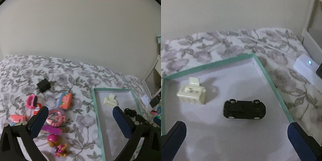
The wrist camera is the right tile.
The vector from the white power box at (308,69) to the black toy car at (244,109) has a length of 0.198 m.
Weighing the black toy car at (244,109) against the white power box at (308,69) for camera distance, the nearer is the black toy car.
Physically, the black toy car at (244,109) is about 0.077 m in length.
